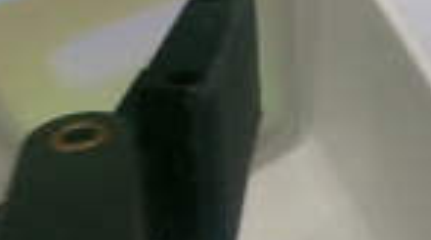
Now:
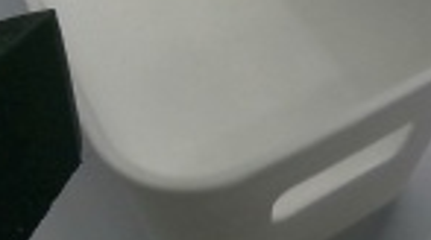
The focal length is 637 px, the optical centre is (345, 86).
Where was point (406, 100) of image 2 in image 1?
out of view
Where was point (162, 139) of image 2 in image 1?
out of view
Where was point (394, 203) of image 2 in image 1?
out of view
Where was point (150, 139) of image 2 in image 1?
out of view
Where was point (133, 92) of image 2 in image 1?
out of view
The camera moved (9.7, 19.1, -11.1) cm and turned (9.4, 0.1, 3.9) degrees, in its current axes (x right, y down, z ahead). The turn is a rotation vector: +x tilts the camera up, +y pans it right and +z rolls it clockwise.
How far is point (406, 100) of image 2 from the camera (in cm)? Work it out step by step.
Same point in image 1: out of view, so can't triangulate
Estimated depth ≈ 13.5 cm
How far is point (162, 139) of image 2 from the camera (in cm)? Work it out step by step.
Same point in image 1: out of view, so can't triangulate
Estimated depth ≈ 22.2 cm
